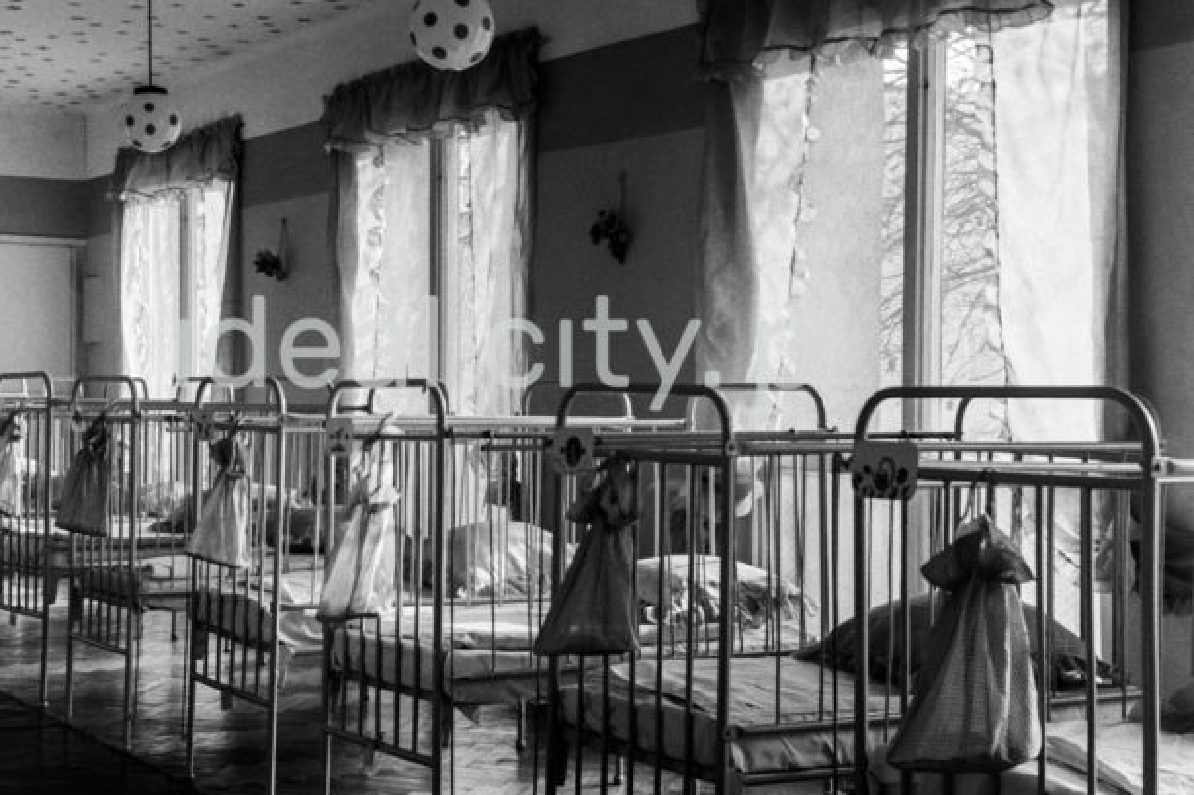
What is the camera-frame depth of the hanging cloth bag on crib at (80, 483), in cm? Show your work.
Edge pixels: (99, 414), (84, 536)
Actual size across the line of sight ≈ 38.7 cm
Size in pixels = √((99 − 84)² + (536 − 414)²) = 123 px
Focal length ≈ 1710 px
Distance from the camera = focal length × actual size ÷ size in pixels = 1710 × 38.7 ÷ 123 = 538.0 cm
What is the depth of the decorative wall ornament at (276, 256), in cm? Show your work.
Edge pixels: (282, 217), (282, 282)
Actual size across the line of sight ≈ 33.5 cm
Size in pixels = 282 − 217 = 65 px
Distance from the camera = focal length × actual size ÷ size in pixels = 1710 × 33.5 ÷ 65 = 881.3 cm
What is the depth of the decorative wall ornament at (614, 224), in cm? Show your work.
Edge pixels: (617, 178), (628, 259)
Actual size across the line of sight ≈ 30.4 cm
Size in pixels = √((628 − 617)² + (259 − 178)²) = 82 px
Distance from the camera = focal length × actual size ÷ size in pixels = 1710 × 30.4 ÷ 82 = 634.0 cm
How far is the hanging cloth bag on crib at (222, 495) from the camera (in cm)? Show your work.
Edge pixels: (230, 430), (230, 569)
Actual size across the line of sight ≈ 37.5 cm
Size in pixels = 569 − 430 = 139 px
Distance from the camera = focal length × actual size ÷ size in pixels = 1710 × 37.5 ÷ 139 = 461.3 cm
